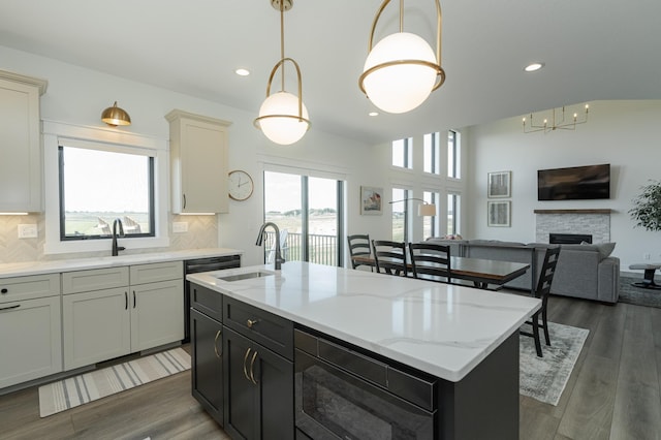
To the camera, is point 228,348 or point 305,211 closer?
point 228,348

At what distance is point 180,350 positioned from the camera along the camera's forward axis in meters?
3.17

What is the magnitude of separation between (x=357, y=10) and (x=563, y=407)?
3116 mm

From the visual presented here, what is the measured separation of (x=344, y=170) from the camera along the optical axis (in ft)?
18.9

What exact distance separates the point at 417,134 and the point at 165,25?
4105 millimetres

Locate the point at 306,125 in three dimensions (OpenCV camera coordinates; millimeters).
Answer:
(-159, -620, 2051)

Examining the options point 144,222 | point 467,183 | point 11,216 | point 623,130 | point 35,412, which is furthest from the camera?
point 467,183

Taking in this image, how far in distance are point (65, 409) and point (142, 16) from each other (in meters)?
2.86

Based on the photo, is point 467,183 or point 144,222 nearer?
point 144,222

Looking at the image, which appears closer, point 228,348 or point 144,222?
point 228,348

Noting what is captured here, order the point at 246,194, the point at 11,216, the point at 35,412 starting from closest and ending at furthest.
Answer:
the point at 35,412, the point at 11,216, the point at 246,194

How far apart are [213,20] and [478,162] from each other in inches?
360

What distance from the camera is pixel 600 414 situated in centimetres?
208

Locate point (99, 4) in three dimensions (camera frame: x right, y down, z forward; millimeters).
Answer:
(-1590, -1484, 2154)

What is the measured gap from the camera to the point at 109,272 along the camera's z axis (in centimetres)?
276

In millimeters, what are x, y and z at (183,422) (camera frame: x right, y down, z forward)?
(-965, 1331, 2051)

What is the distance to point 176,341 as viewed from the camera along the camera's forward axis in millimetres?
3205

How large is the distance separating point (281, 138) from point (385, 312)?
4.30 feet

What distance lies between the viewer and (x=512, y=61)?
288cm

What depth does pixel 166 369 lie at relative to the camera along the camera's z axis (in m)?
2.78

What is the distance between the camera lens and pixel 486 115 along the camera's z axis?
4336 mm

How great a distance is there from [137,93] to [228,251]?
1.98m

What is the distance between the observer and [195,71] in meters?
3.16
